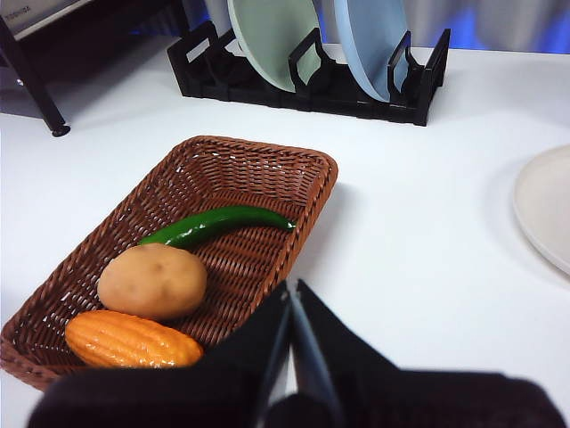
Q: Camera directions only: what left/right, up/down and forward/back move takes the white plate at <543, 182> to the dish rack at <218, 75>?
[a] right by 39 centimetres / down by 19 centimetres / forward by 24 centimetres
[b] left by 39 centimetres / up by 19 centimetres / forward by 24 centimetres
[c] right by 39 centimetres / up by 19 centimetres / forward by 24 centimetres
[d] left by 39 centimetres / down by 19 centimetres / forward by 24 centimetres
A: [b] left by 39 centimetres / up by 19 centimetres / forward by 24 centimetres
Q: Is the potato too big across to fit between gripper fingers set to 20 centimetres?
[a] Yes
[b] No
A: [b] No
Q: I need the basket at <208, 173> at the white plate at <543, 182>. Do I move it left or right in the picture?
[a] right
[b] left
A: [a] right
Q: Does the potato have to shift right or left so it's in the horizontal middle of the photo?
[a] left
[b] right
A: [b] right
